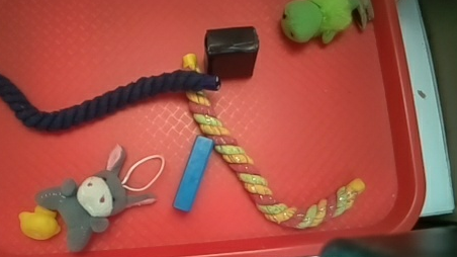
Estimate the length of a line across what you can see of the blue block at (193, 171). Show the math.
Real size ≈ 6.3 cm
Endpoints: (180, 210), (206, 137)
Size in pixels = √((206 − 180)² + (210 − 137)²) = 77 px
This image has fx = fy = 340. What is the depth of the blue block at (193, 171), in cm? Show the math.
Depth = focal length × real size ÷ size in pixels = 340 × 6.3 ÷ 77 = 27.8 cm
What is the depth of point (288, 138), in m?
0.299
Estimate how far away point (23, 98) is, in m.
0.291
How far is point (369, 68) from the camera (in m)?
0.305
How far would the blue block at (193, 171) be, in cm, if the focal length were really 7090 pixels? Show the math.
Depth = focal length × real size ÷ size in pixels = 7090 × 6.3 ÷ 77 = 580.1 cm
